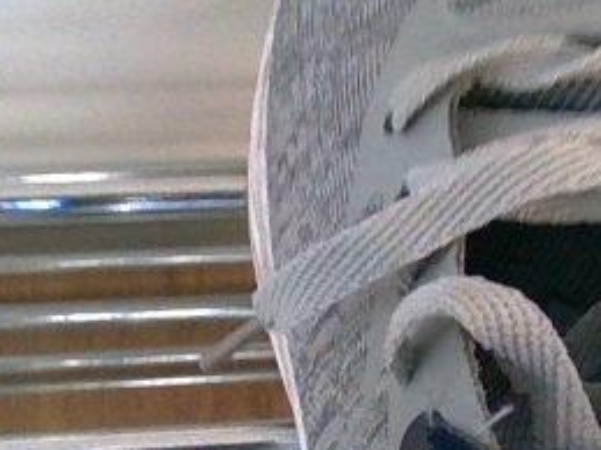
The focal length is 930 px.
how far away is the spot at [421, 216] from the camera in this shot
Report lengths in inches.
3.8

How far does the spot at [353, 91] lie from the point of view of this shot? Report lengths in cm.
14.6

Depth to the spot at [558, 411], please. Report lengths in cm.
9.0

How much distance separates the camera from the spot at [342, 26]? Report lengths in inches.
6.1

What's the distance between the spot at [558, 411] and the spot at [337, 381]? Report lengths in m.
0.039

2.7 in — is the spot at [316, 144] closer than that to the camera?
No

